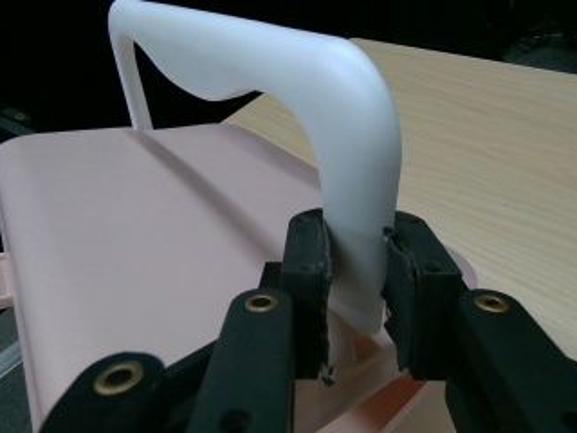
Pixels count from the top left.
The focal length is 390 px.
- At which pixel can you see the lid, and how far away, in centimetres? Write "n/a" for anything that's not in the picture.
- 137,237, 15.7 cm
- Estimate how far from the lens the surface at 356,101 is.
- 7.8 cm
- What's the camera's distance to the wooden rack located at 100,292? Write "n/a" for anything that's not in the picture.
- n/a
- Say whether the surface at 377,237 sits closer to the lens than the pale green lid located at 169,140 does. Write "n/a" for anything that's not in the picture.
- n/a
